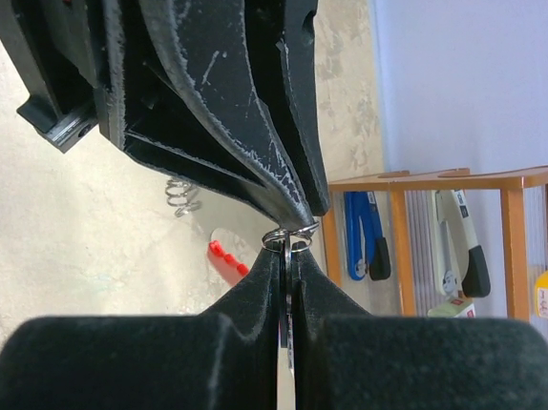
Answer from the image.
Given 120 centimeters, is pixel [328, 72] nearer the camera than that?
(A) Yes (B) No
A
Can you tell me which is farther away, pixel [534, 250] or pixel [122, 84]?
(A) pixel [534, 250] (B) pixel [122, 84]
A
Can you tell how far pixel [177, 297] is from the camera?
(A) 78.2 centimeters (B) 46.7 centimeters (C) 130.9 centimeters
B
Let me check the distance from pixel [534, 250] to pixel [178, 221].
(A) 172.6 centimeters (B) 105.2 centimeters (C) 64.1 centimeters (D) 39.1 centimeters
D
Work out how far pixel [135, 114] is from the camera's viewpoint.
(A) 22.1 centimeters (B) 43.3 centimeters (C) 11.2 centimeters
C
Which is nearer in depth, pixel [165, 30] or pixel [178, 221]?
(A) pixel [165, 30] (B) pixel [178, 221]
A
